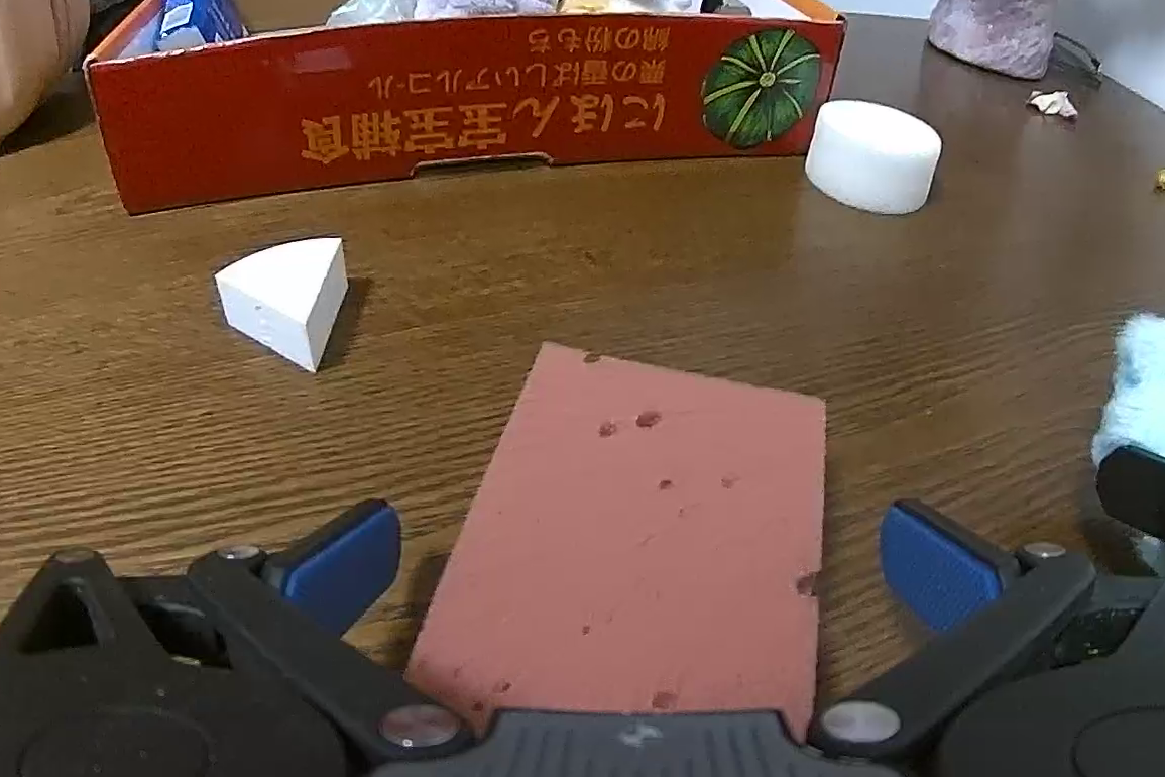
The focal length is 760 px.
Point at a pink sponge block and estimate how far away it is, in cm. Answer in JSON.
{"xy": [657, 536], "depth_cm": 14.2}
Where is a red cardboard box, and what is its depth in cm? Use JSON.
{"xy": [466, 115], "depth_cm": 29.0}
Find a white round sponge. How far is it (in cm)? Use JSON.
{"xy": [872, 156], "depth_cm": 30.7}
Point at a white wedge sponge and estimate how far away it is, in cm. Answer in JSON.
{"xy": [288, 293], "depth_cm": 20.4}
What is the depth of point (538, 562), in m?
0.134
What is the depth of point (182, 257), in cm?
24.5
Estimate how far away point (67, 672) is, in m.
0.054
